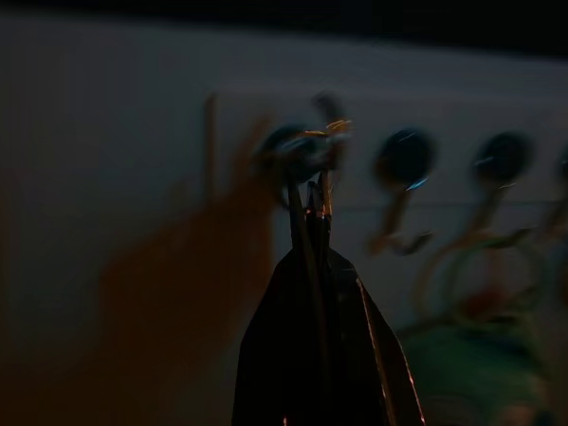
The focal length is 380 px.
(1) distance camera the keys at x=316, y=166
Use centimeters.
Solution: around 12.4 centimeters
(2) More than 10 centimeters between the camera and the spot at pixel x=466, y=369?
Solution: yes
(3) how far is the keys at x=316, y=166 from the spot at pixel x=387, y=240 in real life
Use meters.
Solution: around 0.044 meters
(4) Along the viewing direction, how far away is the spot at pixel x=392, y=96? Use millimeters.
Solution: around 126 millimeters
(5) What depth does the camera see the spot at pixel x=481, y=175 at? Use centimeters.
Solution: around 14.5 centimeters
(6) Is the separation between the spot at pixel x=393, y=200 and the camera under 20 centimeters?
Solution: yes
